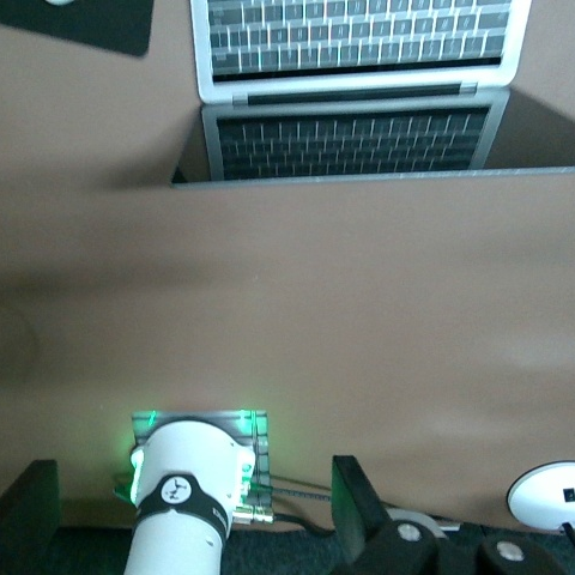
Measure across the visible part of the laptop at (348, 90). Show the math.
True size ≈ 29.5 cm
Edges: (199, 90), (507, 90)
Size in pixels = 507 - 199 = 308 px
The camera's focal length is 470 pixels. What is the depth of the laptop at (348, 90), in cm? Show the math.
Distance = focal length * true size / size in pixels = 470 * 29.5 / 308 = 45.0 cm
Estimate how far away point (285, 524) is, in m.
0.767
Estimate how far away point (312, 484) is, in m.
0.714
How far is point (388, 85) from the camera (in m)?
0.448
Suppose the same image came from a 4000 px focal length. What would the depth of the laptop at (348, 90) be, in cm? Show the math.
Distance = focal length * true size / size in pixels = 4000 * 29.5 / 308 = 383.1 cm
